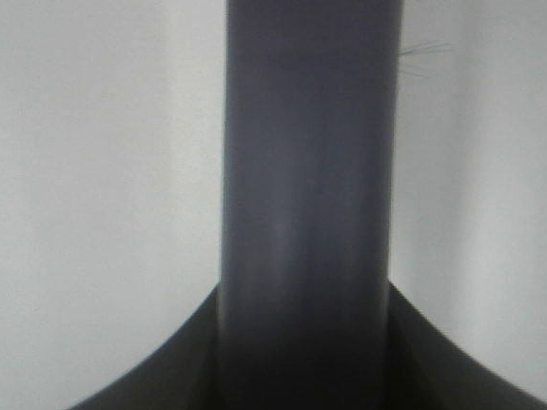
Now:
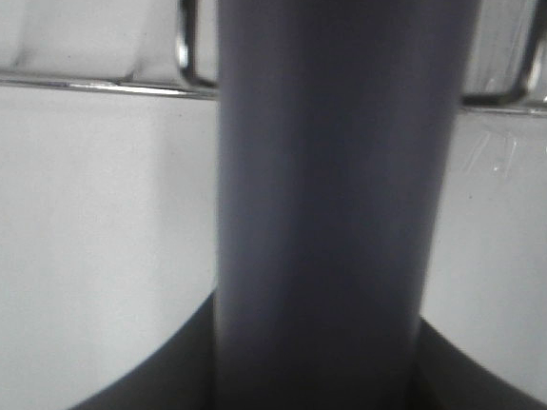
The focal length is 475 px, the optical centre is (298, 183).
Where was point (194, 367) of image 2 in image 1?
on the gripper
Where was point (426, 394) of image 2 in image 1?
on the gripper
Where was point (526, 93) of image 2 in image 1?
out of view
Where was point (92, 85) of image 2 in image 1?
out of view
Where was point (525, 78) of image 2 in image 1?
out of view
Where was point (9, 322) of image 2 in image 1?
out of view
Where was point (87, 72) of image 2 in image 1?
out of view
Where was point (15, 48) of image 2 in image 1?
out of view
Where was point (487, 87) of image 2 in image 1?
out of view
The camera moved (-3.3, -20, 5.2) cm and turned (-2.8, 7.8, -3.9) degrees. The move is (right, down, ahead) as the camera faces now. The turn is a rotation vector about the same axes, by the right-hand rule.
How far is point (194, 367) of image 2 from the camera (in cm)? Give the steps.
In image 1: it moves with the camera, so can't triangulate
Estimated depth ≈ 7.5 cm
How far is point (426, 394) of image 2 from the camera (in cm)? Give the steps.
In image 1: it moves with the camera, so can't triangulate
Estimated depth ≈ 6.9 cm
